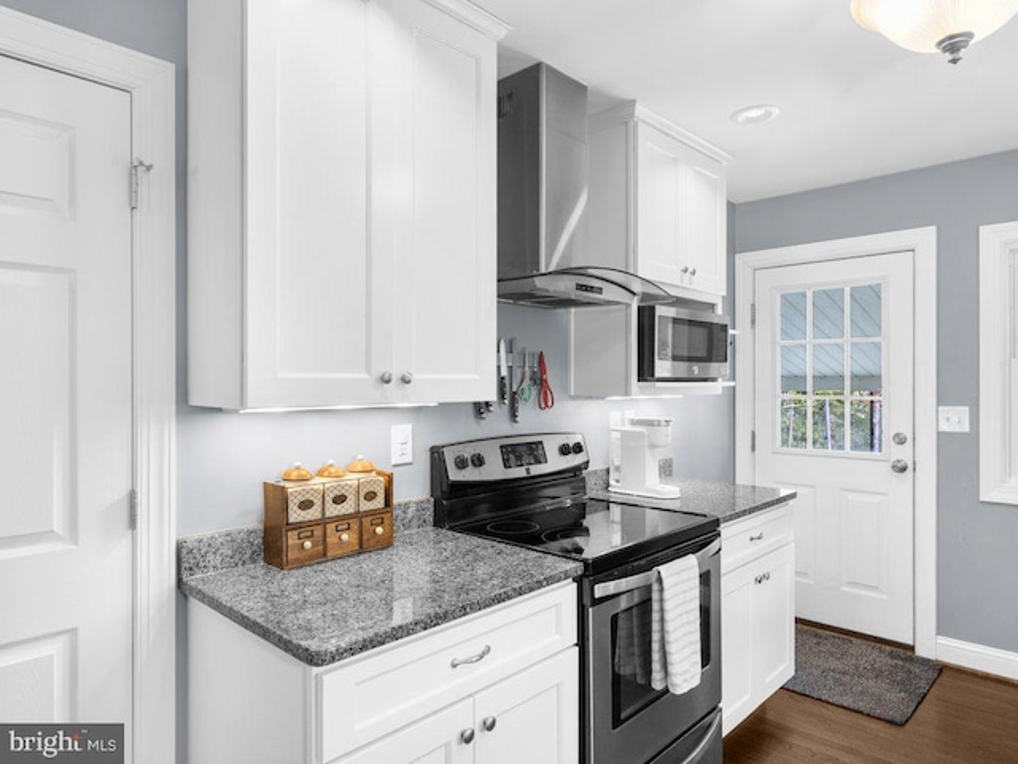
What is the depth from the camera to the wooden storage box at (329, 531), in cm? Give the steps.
Edge pixels: (262, 528), (394, 514)
Physical size parallel to the image plane ≈ 34.6 cm
Apparent size = √((394 - 262)² + (528 - 514)²) = 133 px
Focal length ≈ 640 px
Distance = focal length · physical size / apparent size = 640 · 34.6 / 133 = 166.5 cm
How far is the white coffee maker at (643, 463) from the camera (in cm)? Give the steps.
Edge pixels: (644, 417), (644, 497)
Physical size parallel to the image plane ≈ 31.9 cm
Apparent size = 497 - 417 = 80 px
Distance = focal length · physical size / apparent size = 640 · 31.9 / 80 = 255.2 cm
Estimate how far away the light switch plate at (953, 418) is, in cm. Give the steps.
Edge pixels: (937, 419), (969, 419)
Physical size parallel to the image plane ≈ 15.7 cm
Apparent size = 969 - 937 = 32 px
Distance = focal length · physical size / apparent size = 640 · 15.7 / 32 = 314.0 cm
